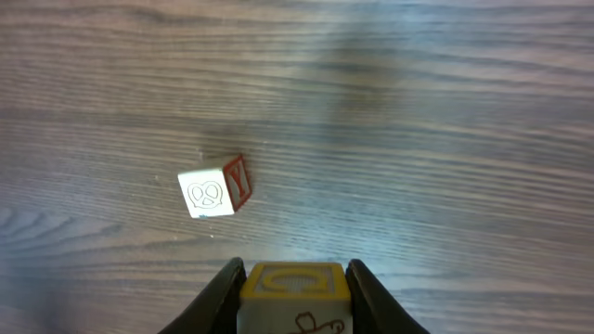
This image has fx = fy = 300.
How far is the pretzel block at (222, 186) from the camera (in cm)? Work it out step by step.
Actual size: about 4.0 cm
Edge pixels: (184, 199), (247, 178)
Apparent size = sqrt((247 - 184)^2 + (199 - 178)^2) = 66 px
Depth = focal length * actual size / apparent size = 300 * 4.0 / 66 = 18.2 cm
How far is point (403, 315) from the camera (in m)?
0.060
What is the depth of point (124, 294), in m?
0.268
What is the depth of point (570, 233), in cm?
16.5
